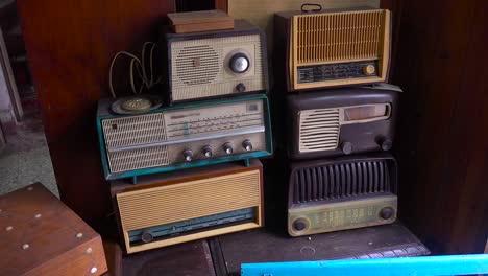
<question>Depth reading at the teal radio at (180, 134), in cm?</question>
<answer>184 cm, roughly.</answer>
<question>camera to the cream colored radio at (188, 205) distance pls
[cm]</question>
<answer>It's roughly 190 cm from the lens.</answer>
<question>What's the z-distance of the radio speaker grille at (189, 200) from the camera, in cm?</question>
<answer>I'd say 190 cm.</answer>
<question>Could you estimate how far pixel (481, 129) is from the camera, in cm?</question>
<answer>About 178 cm from the camera.</answer>
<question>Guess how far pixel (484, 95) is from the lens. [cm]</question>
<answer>It's 176 cm away.</answer>
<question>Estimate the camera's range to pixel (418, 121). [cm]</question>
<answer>Depth: 204 cm.</answer>
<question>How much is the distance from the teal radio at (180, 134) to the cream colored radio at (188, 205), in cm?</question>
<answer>Roughly 21 cm in a straight line.</answer>
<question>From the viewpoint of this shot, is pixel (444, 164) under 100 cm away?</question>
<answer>no</answer>
